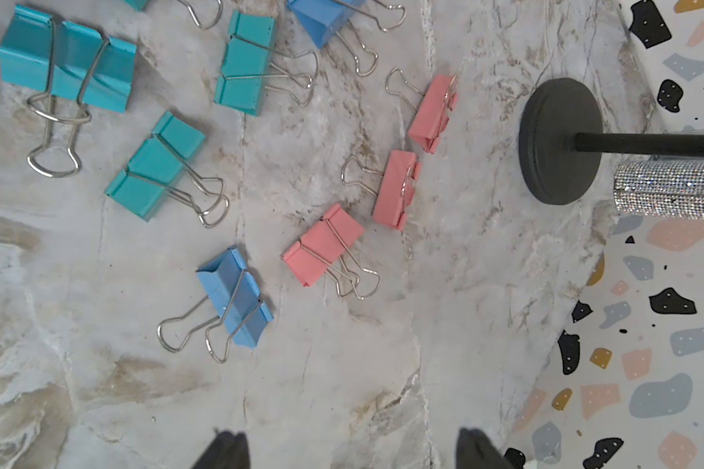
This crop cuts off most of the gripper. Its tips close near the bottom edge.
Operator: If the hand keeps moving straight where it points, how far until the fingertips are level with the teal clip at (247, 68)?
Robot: about 7.4 inches
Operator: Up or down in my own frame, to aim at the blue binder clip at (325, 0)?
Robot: up
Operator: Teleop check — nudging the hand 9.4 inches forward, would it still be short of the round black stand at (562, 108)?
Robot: yes
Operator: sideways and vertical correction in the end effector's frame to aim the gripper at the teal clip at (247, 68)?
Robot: 2.4 inches left, 1.7 inches up
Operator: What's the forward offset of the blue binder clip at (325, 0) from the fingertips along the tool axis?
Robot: about 8.9 inches
